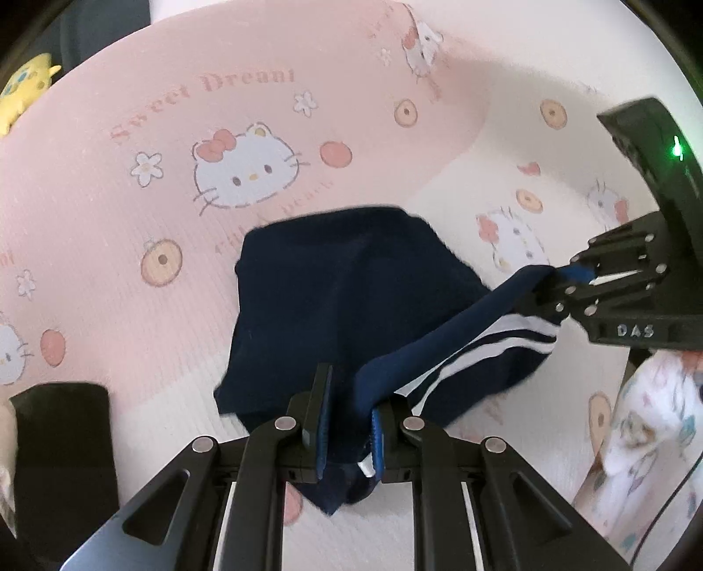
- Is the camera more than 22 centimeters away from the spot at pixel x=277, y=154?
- yes
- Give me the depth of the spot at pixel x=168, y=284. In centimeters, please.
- 30.5 centimeters
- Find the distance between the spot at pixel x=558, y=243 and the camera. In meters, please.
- 0.318 meters
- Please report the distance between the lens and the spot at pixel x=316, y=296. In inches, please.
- 10.3 inches
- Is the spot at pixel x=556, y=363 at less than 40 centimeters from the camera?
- yes
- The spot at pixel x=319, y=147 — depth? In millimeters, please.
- 438 millimeters
